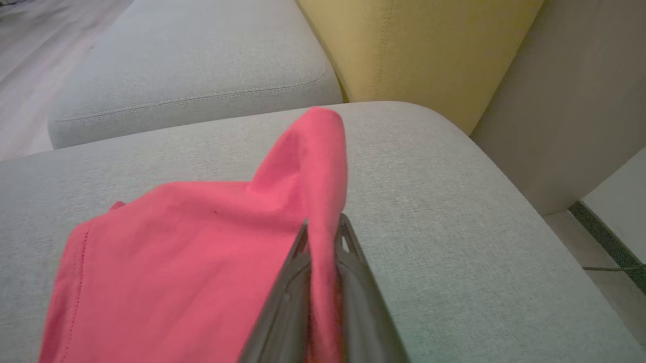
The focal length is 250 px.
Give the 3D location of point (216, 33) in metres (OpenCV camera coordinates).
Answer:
(-0.226, -0.359, 0.518)

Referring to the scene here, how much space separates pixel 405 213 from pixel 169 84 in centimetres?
45.4

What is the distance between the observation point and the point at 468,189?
0.831 ft

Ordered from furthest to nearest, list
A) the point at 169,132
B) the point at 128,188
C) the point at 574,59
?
the point at 574,59 → the point at 169,132 → the point at 128,188

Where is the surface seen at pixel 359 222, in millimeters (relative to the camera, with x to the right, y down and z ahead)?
(32, 18, 221)

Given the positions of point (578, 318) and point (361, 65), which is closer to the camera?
point (578, 318)

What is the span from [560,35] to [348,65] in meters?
0.36

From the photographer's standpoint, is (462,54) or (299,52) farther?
(299,52)

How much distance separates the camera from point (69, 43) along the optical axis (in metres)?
1.48

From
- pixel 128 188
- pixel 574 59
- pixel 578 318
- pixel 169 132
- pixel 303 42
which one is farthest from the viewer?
pixel 303 42

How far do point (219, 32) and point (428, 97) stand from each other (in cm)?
45.6

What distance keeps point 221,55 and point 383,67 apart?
30.6 cm

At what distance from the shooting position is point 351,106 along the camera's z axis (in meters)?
0.38

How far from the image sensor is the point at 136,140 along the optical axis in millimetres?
306

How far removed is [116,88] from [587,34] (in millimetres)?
776

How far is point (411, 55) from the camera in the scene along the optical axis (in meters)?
0.41

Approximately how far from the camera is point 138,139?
0.31 m

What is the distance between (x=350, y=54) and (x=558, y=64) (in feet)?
1.20

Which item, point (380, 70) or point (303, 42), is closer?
point (380, 70)

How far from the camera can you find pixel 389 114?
357 mm

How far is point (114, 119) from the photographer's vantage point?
0.41 meters

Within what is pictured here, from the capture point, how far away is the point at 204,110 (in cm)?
43.6

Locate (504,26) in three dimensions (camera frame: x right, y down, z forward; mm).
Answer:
(300, -291, 396)
